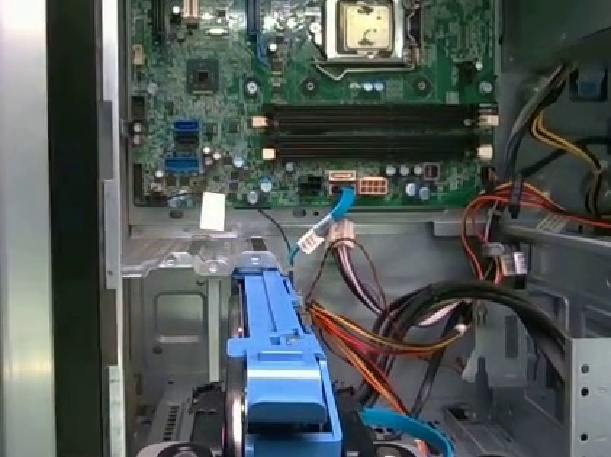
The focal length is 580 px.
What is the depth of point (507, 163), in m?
0.380
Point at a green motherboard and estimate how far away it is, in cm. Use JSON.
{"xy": [331, 52], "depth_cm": 38.1}
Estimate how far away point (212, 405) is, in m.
0.137
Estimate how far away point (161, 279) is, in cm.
40.3
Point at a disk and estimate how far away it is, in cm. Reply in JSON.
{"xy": [283, 393], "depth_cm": 12.3}
